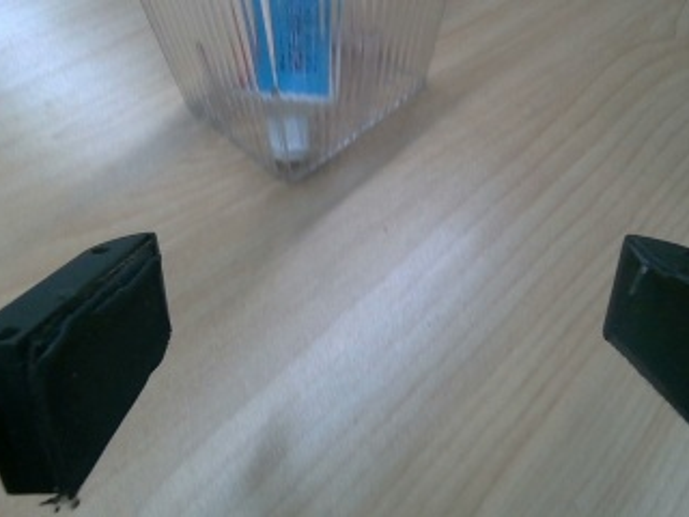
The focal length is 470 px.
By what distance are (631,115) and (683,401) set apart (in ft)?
0.659

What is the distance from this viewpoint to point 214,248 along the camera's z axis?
189 millimetres

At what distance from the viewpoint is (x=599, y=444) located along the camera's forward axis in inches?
5.85

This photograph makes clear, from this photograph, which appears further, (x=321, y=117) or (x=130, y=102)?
(x=130, y=102)

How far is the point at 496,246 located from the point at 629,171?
8.0cm

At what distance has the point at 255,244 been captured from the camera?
18.9 cm

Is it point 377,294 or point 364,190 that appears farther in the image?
point 364,190

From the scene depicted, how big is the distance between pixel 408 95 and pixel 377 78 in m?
0.039

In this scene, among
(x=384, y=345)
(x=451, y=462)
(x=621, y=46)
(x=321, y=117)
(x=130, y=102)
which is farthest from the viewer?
(x=621, y=46)

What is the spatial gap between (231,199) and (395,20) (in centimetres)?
9.8

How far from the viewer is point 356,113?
0.203 metres

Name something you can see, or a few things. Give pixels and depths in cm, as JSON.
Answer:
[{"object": "cup", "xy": [354, 74], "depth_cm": 18.4}]

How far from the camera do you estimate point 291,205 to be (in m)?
0.199

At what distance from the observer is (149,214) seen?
0.650 ft

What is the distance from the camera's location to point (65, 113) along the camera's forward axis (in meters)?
0.230

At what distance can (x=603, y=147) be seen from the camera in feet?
0.711

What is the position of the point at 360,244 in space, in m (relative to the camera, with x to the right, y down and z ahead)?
(0.007, -0.006, 0.189)

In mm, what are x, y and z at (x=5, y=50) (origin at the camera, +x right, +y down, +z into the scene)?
(-184, -113, 255)
